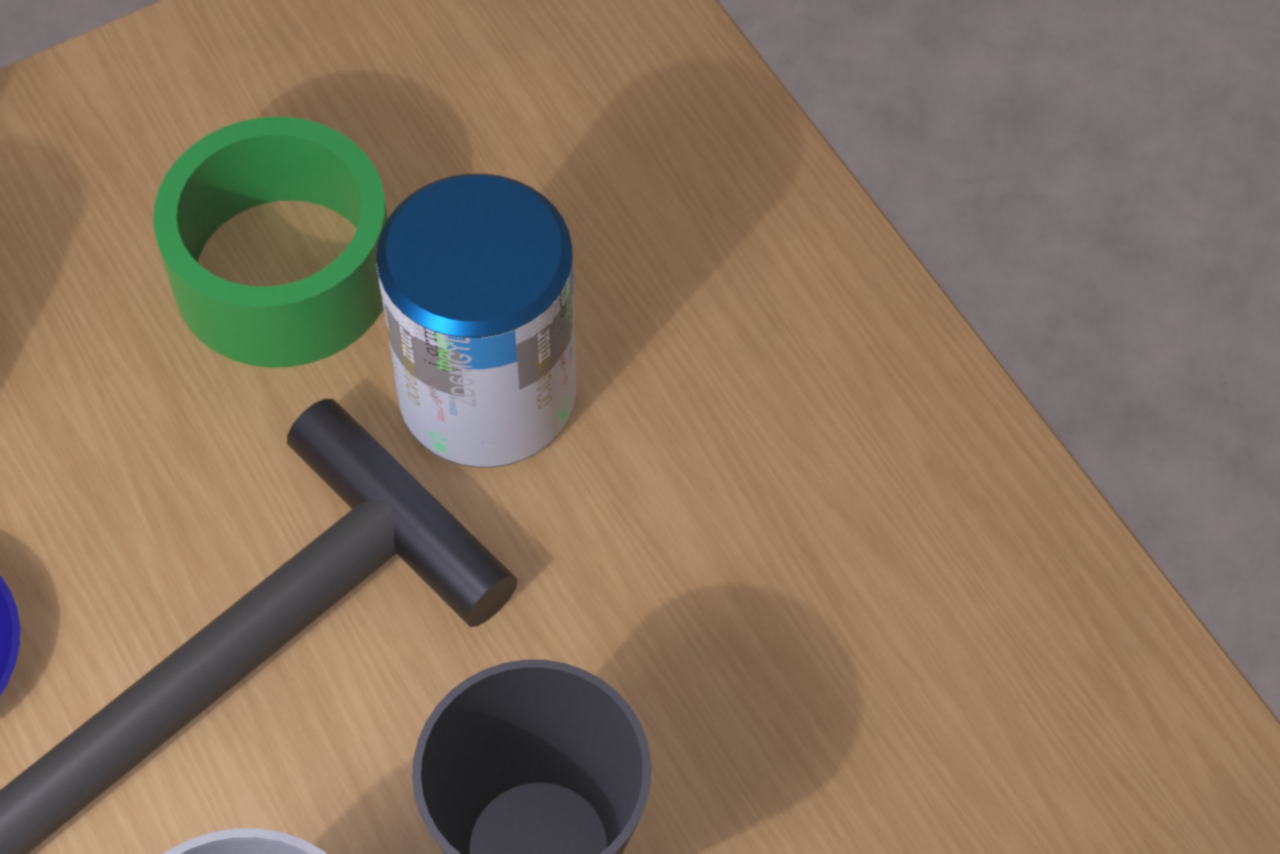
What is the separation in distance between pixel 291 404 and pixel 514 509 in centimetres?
10.6

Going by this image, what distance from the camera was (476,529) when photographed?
910 mm

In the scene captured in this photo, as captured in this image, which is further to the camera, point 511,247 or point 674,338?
point 674,338

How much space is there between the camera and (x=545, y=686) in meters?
0.80

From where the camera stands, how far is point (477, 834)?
33.19 inches

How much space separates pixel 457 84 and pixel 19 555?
29.0 centimetres

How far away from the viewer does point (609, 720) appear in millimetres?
794

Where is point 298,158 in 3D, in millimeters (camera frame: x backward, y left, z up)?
(-959, 146, 115)

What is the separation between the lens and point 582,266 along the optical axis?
97.3 cm

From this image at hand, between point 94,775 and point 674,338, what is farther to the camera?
point 674,338

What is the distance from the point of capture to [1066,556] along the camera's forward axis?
0.91 m

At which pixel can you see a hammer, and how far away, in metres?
[266,619], 0.863 metres

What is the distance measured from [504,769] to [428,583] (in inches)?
3.37

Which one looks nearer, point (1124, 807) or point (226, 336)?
point (1124, 807)

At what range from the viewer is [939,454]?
0.93 m

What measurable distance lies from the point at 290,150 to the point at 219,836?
331mm

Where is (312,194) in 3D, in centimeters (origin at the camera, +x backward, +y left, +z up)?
(-98.1, 14.3, 10.1)

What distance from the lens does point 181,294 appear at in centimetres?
92.7
